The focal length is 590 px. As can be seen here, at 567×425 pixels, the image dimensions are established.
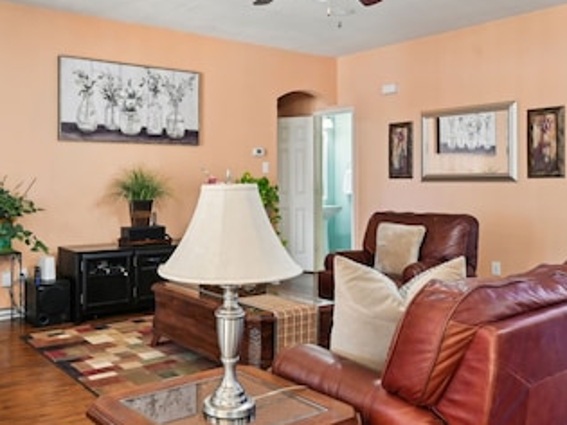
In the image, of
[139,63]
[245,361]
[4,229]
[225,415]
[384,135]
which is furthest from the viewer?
[384,135]

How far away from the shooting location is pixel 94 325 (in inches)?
189

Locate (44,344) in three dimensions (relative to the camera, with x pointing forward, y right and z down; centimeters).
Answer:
(421, -175, 96)

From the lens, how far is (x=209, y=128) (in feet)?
20.7

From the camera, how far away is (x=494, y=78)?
19.7ft

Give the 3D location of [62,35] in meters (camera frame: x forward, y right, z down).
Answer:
(5.15, -2.04, -1.63)

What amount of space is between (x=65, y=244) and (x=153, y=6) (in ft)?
7.53

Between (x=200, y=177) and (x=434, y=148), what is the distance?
2.50 m

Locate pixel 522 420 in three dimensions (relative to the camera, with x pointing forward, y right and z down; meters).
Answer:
(1.87, 0.68, 0.60)

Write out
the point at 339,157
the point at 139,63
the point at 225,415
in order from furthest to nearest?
the point at 339,157, the point at 139,63, the point at 225,415

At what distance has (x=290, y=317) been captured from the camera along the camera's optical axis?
3558mm

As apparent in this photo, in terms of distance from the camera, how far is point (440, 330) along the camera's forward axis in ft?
5.84

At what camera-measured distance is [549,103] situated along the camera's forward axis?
5.61 m

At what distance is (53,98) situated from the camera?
513cm

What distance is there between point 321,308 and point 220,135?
314cm

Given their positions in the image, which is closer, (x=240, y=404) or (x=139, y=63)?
(x=240, y=404)

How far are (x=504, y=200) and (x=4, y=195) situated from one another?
4598 millimetres

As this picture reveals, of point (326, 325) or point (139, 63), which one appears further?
point (139, 63)

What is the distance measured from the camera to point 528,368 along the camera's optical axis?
1839mm

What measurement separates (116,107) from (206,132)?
1.08m

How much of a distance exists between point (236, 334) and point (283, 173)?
6.05 metres

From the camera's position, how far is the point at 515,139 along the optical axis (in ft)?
19.2

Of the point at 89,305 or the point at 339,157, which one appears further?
the point at 339,157
